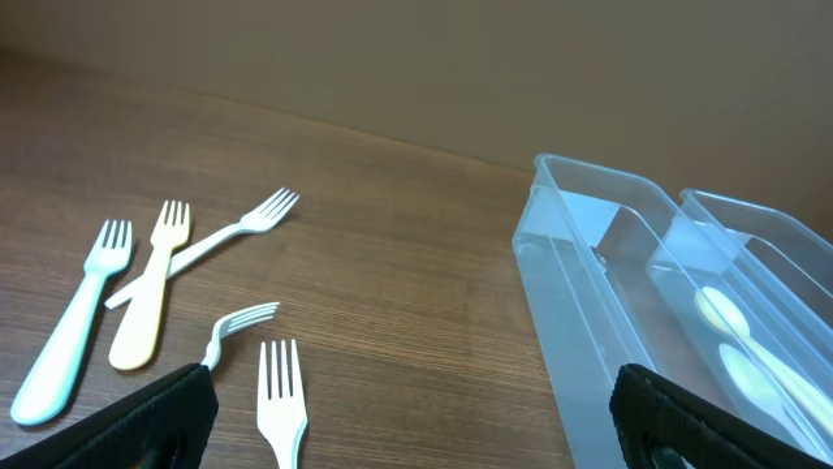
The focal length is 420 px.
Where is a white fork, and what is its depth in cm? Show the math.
Location: (286, 391)
Edges: (258, 403), (303, 403)
Size in the image = 303 - 258 = 45 px
Actual size ~ 2.6 cm
Distance from the camera = focal length * actual size / size in the image = 420 * 2.6 / 45 = 24.3 cm
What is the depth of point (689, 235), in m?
0.41
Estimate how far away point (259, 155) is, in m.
0.48
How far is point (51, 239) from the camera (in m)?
0.31
